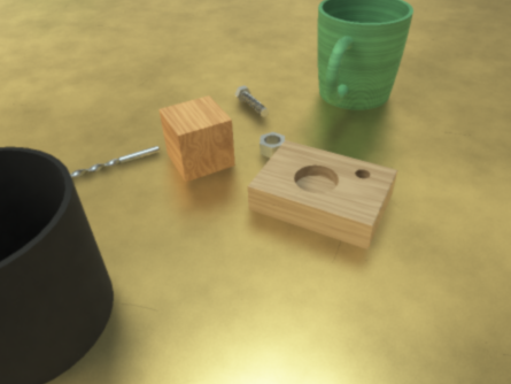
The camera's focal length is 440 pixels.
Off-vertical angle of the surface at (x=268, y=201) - 0°
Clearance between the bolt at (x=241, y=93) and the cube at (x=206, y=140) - 1.9 in
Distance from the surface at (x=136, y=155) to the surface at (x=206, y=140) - 2.6 in
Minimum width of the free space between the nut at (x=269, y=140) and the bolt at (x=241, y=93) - 1.4 in
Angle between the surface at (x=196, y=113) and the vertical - 90°
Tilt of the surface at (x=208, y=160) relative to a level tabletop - 90°
